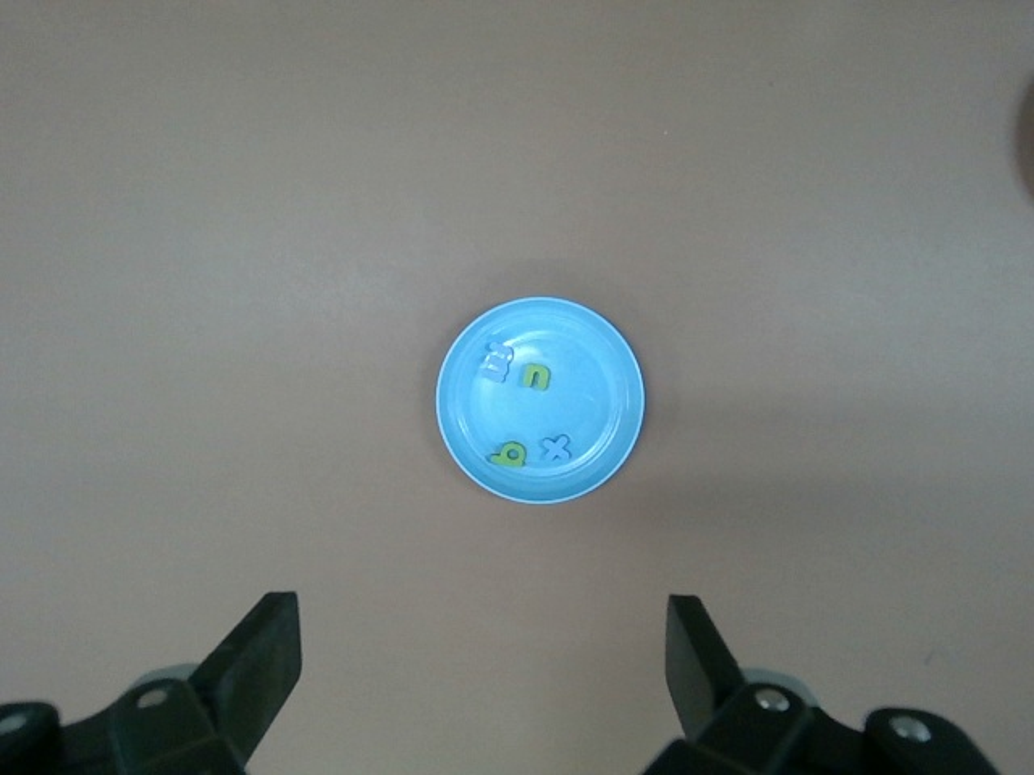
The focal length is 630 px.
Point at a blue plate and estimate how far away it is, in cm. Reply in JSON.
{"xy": [540, 380], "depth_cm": 62.0}
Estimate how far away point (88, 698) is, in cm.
65.9
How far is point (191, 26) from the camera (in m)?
0.599
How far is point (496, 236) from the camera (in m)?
0.613
